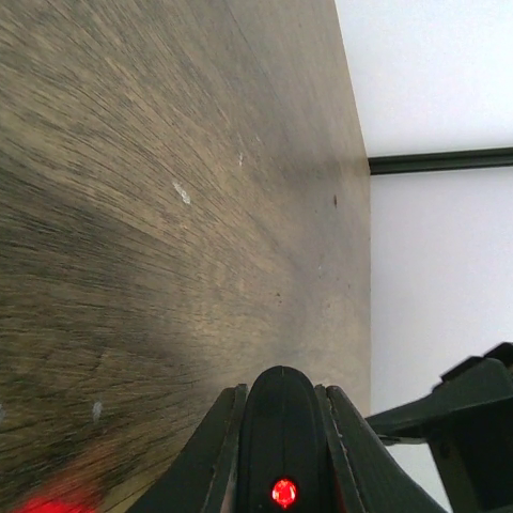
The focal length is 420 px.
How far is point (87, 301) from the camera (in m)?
0.079
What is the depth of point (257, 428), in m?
0.074
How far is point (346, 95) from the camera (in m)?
0.502
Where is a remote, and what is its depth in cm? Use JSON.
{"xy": [280, 429], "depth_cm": 7.4}
